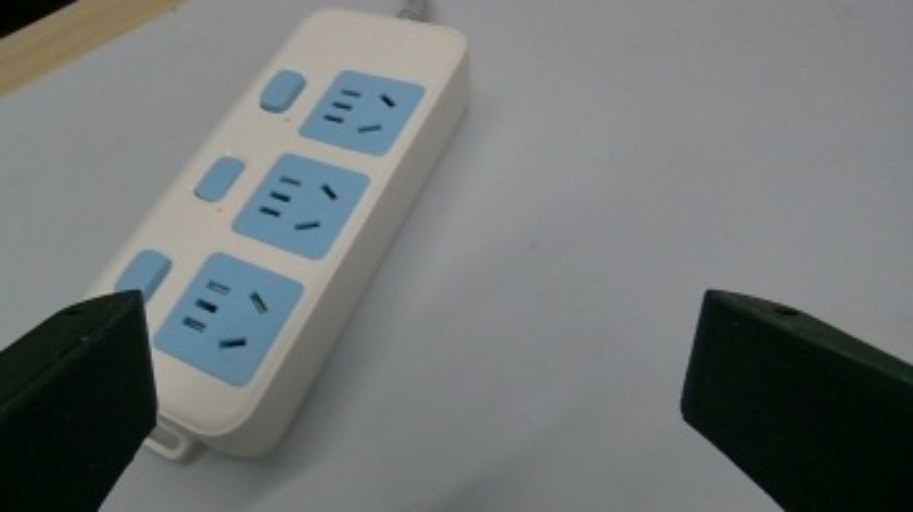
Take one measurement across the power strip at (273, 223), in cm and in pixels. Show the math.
Actual size ~ 7.2 cm
Endpoints: (183, 173), (368, 276)
Size in pixels = sqrt((368 - 183)**2 + (276 - 173)**2) = 212 px
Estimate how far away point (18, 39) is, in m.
0.335
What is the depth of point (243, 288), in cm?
15.7
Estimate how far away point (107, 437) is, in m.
0.077
